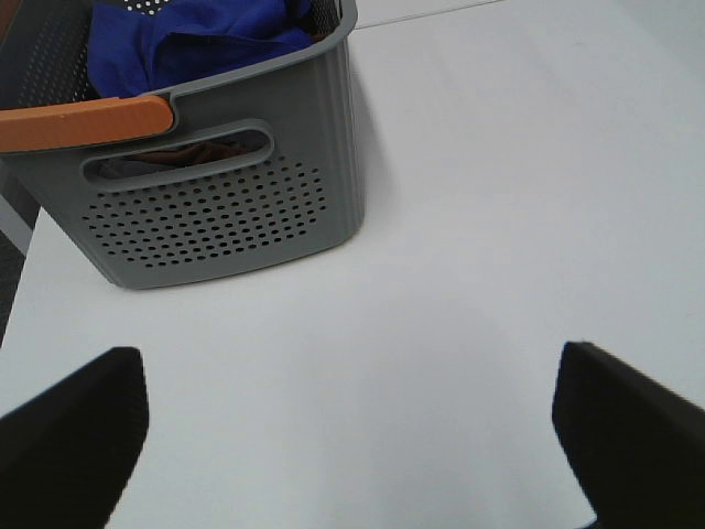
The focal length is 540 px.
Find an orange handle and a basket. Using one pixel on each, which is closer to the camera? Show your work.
Orange handle: pixel (114, 118), depth ~ 30.5 cm
Basket: pixel (282, 201), depth ~ 39.9 cm
Depths: 30.5 < 39.9
Closer: orange handle
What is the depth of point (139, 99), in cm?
30.2
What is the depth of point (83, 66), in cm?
54.0
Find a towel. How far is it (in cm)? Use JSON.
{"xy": [196, 39], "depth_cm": 48.7}
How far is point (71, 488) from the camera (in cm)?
9.0
